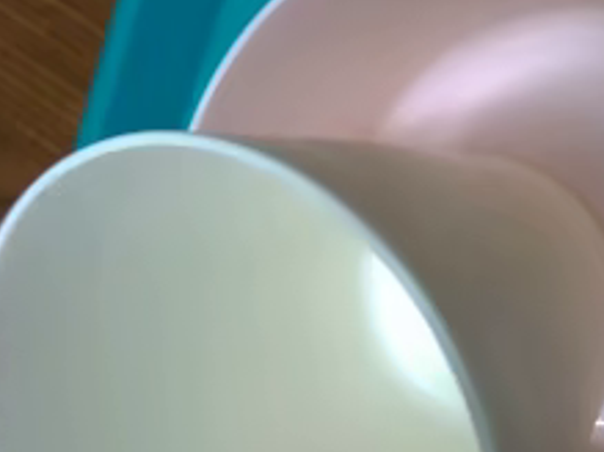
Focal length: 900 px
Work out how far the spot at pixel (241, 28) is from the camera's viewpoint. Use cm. 20.3 centimetres
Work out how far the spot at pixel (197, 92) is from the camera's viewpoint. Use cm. 21.1 centimetres
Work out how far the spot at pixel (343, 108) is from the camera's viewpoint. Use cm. 15.8 centimetres
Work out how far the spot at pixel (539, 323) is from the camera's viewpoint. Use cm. 10.7 centimetres
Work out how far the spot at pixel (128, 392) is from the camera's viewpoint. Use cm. 13.1 centimetres
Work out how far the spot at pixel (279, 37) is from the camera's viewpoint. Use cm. 14.4 centimetres
